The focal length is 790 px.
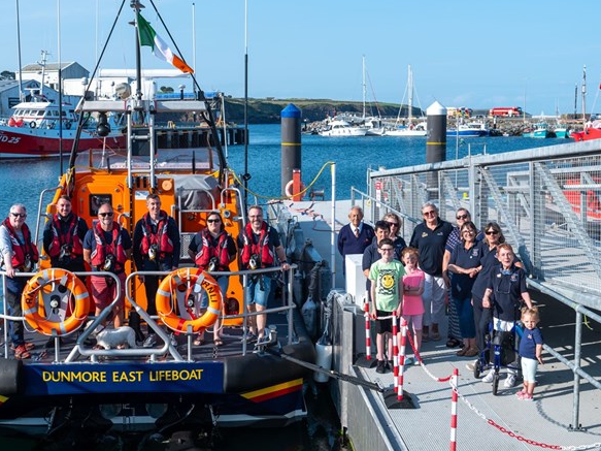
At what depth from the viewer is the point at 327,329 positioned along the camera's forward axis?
9669mm

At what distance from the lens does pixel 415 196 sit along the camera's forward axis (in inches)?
505

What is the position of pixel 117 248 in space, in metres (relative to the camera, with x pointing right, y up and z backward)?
(-1.95, -0.24, -8.38)

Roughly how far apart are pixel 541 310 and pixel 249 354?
15.6 feet

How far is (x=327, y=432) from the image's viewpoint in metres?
9.36

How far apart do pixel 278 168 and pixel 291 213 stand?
142 feet

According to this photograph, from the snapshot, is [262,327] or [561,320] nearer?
[262,327]

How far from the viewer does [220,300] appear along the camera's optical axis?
8060 mm

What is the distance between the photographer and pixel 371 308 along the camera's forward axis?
8.40 metres

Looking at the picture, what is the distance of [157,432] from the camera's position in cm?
865

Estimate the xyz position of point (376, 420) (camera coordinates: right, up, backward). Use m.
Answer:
(0.68, -1.74, -7.10)

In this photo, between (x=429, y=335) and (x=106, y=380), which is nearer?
(x=106, y=380)

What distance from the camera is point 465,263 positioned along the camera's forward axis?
27.8 feet

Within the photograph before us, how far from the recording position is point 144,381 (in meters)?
8.04

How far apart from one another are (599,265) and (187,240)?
525cm

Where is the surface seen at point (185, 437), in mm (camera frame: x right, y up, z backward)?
(-1223, -2238, -8367)

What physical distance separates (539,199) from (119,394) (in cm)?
479

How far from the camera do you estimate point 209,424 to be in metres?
8.56

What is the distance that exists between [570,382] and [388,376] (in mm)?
1825

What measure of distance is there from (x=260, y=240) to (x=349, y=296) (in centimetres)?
133

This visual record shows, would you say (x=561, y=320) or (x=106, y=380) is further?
(x=561, y=320)
